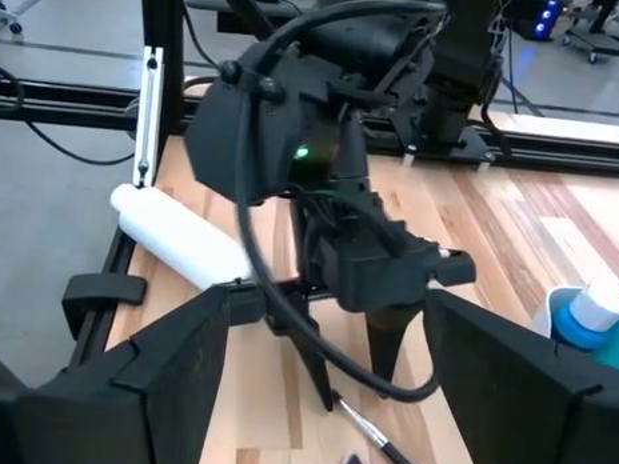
* **farther from viewpoint the spot at pixel [100, 23] vs the spot at pixel [424, 430]:** The spot at pixel [100, 23].
* **far object the spot at pixel [44, 236] vs the spot at pixel [546, 59]:** The spot at pixel [546, 59].
* **distance from camera to the spot at pixel [532, 171]:** 0.62 metres.
* **camera-to-spot at pixel [223, 280] distance:** 0.32 metres.
* **range the spot at pixel [44, 236] to the spot at pixel [532, 171]:** 1.46 metres.
* **camera depth of the spot at pixel [582, 67]:** 3.96 metres.
* **the spot at pixel [424, 430] ↔ the spot at pixel [223, 280] distance:** 0.18 metres.
* **direct distance the spot at pixel [100, 23]–the spot at pixel [582, 67]:** 4.03 metres.
